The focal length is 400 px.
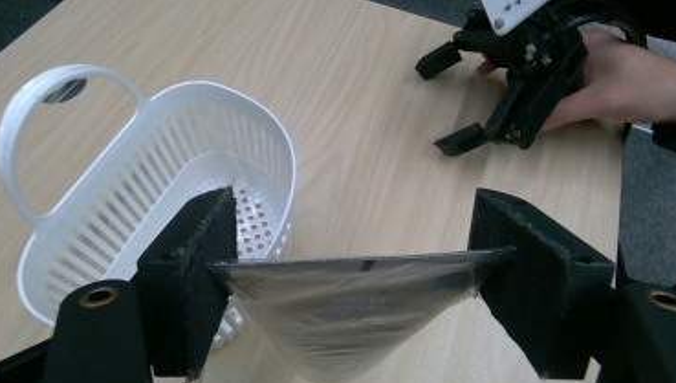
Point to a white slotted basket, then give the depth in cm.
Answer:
(158, 147), 26.3 cm

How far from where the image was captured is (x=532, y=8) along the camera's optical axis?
10.38 inches

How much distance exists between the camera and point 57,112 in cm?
35.7

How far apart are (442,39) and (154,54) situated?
1.004ft

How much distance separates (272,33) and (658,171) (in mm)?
1232

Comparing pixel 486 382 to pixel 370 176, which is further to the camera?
pixel 370 176

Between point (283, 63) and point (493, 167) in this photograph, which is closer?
point (493, 167)

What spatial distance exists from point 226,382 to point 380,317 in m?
0.215

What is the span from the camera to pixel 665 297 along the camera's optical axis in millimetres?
66

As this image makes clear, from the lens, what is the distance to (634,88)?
0.309 metres

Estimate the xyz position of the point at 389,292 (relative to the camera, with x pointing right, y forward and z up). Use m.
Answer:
(0.010, 0.078, -0.020)

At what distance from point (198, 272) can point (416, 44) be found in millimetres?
410

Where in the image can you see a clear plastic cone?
[347,319]

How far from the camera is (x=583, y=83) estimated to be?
330mm

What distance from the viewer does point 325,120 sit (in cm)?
37.2

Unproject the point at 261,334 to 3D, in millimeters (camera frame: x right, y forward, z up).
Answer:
(-54, 275, -100)

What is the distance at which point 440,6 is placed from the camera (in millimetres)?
1468

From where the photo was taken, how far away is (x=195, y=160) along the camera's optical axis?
1.000 feet
